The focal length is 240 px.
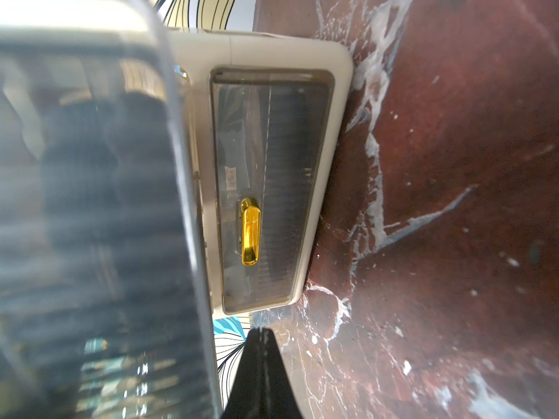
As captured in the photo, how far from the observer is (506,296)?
7.9cm

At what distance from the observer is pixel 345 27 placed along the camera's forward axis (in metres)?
0.139

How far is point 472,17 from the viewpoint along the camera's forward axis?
0.261 ft

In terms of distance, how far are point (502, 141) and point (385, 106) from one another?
5.1cm

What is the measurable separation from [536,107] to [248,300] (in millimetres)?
199

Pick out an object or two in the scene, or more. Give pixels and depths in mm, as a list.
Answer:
- gold handle (250, 232): 160 mm

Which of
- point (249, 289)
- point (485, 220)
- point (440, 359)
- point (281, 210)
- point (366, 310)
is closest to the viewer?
point (485, 220)

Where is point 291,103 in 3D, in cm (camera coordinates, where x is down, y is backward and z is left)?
(-5.3, -12.8, -0.6)

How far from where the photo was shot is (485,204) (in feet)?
0.269

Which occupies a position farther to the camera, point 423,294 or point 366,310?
point 366,310

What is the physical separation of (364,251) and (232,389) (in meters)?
0.103

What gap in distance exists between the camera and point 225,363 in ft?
2.254

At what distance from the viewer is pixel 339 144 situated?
0.516ft

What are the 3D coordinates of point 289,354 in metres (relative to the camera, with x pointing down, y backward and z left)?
(0.175, -0.310, -0.011)

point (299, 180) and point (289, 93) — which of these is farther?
point (299, 180)

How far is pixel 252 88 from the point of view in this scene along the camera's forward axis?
0.382 feet

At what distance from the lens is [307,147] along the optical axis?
0.147m

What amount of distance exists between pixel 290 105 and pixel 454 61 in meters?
0.069
